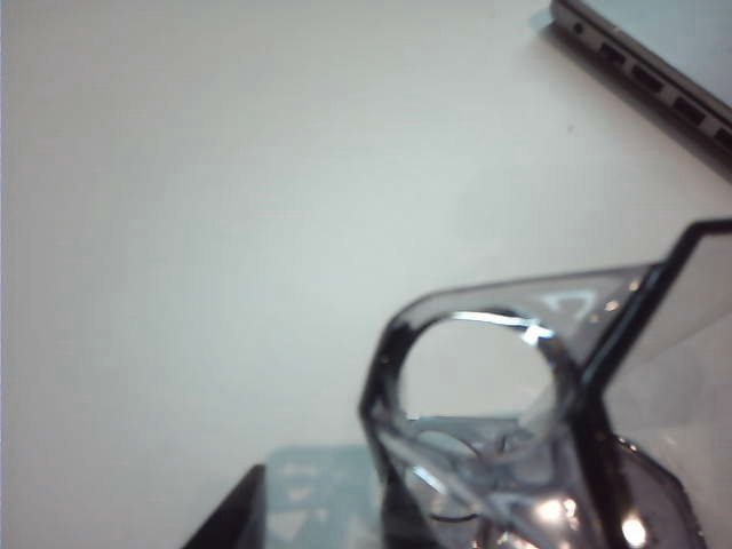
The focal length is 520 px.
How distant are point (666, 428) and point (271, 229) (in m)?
0.148

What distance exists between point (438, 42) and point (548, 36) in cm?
5.3

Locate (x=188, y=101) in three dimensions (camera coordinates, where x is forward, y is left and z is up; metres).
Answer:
(0.222, 0.080, 0.074)

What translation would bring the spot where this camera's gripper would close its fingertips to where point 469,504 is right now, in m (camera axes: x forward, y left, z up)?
(0.054, -0.036, -0.027)

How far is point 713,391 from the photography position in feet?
0.553

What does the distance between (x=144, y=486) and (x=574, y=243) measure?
16.5 cm

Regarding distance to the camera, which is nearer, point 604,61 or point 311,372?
point 311,372

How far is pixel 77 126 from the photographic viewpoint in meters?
0.214

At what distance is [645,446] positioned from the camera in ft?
0.525

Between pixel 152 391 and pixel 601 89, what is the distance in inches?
8.62

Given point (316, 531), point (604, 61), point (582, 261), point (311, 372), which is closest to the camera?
point (316, 531)

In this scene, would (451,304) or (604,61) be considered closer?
(451,304)

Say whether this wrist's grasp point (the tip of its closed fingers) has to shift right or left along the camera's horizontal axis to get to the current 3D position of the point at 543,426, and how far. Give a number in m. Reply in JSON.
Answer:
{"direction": "right", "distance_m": 0.061}

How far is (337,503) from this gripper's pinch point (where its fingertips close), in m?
0.063

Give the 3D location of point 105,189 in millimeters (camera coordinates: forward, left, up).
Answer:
(200, 103, 33)

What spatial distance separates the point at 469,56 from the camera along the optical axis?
9.45 inches

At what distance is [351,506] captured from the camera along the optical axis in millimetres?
151

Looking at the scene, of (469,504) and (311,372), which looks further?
(311,372)

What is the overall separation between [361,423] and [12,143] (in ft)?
0.588

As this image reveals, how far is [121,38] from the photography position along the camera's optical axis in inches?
9.39

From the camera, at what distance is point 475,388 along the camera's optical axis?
16.7cm

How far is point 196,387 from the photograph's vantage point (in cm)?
16.6

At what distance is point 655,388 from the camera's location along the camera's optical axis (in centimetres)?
16.9

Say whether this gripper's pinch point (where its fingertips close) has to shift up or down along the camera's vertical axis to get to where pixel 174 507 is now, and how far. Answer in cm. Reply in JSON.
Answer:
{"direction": "down", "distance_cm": 2.8}

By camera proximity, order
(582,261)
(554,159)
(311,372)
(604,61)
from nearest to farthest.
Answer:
1. (311,372)
2. (582,261)
3. (554,159)
4. (604,61)

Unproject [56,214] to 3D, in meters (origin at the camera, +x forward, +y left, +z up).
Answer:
(0.194, 0.119, 0.023)

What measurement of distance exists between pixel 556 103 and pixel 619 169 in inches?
1.62
